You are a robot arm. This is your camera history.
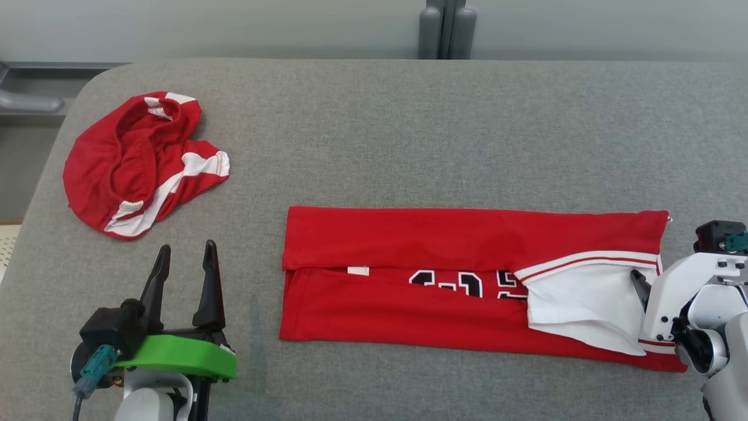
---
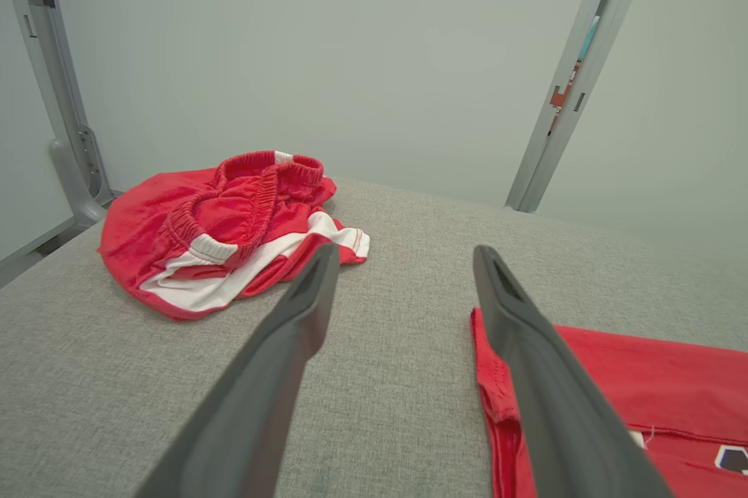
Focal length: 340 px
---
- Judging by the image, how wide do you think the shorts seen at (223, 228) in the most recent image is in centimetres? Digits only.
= 18.4
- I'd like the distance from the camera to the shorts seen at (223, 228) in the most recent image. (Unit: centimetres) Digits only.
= 24.0
